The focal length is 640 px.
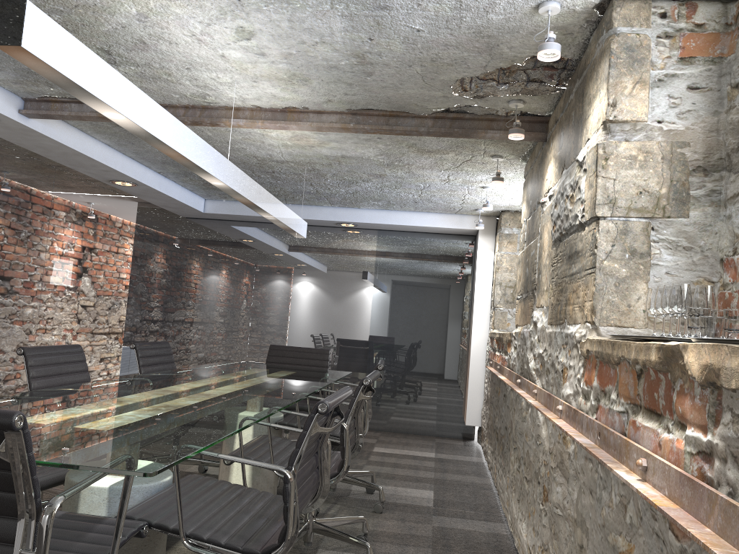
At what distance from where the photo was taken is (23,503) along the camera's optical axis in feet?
4.22

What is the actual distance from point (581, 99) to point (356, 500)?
2.61 m

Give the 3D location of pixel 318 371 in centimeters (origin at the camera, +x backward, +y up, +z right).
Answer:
(-433, -64, -34)

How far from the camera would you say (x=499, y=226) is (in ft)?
18.8

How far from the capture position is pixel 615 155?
6.49ft

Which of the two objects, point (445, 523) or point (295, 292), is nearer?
point (445, 523)

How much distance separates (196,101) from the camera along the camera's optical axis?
337 cm

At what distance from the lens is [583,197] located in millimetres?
2150

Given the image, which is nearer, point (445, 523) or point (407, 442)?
point (445, 523)

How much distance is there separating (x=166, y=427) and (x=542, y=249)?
6.38 feet

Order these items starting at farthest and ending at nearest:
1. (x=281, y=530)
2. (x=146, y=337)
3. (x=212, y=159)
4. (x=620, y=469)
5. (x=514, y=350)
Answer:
(x=146, y=337) > (x=514, y=350) > (x=212, y=159) > (x=281, y=530) > (x=620, y=469)

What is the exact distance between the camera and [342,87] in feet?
9.87

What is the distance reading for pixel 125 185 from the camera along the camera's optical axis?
5.17 metres

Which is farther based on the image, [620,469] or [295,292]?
[295,292]

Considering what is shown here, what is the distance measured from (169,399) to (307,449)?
0.72 m

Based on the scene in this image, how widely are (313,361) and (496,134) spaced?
234 cm

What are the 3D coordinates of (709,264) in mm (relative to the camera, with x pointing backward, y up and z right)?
(-1925, 38, 1023)

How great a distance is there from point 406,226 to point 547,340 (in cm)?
356

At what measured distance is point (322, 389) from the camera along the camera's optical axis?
139 inches

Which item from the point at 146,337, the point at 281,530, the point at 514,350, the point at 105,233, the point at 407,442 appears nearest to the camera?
the point at 281,530

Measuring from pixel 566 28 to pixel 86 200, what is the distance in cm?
489

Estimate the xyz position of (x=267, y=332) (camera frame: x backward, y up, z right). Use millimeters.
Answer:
(-6573, -567, -1049)

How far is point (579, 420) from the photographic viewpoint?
188 centimetres
